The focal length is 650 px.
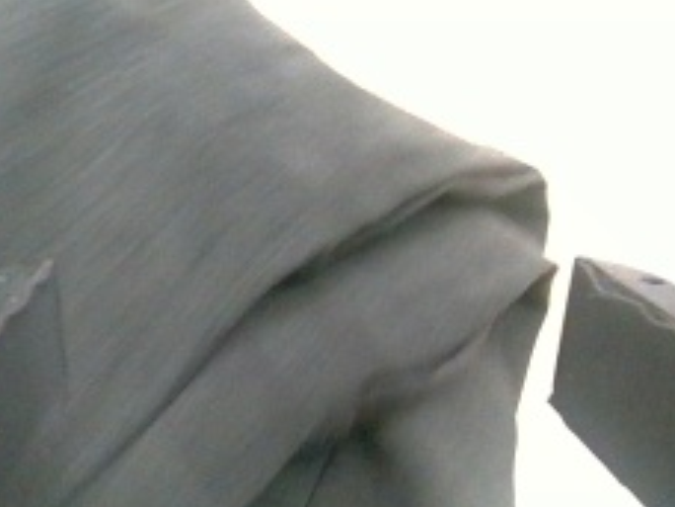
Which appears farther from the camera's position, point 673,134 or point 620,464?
point 673,134

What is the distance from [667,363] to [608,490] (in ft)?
0.365

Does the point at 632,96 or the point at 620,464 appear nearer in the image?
the point at 620,464

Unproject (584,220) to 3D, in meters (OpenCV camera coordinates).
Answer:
(0.078, -0.011, 0.219)

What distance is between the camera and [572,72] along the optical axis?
0.253 m

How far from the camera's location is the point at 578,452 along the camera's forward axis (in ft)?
0.590

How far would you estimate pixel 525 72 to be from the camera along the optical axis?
9.84 inches

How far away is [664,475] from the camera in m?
0.081

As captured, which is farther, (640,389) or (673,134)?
(673,134)

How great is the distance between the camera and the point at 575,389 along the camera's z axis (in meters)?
0.095

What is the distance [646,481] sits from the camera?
0.083m

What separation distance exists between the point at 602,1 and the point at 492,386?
180 mm

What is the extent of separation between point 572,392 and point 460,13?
204mm

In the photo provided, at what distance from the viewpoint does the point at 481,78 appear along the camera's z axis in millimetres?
246

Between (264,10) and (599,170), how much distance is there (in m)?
0.136

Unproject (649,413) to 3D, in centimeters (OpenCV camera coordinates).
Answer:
(3.7, 1.9, 8.3)

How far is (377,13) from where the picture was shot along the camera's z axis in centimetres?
25.8

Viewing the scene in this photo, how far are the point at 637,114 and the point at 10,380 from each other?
235mm

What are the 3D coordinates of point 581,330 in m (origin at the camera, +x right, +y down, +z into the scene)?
(0.033, 0.011, 0.094)

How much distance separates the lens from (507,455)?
172 millimetres
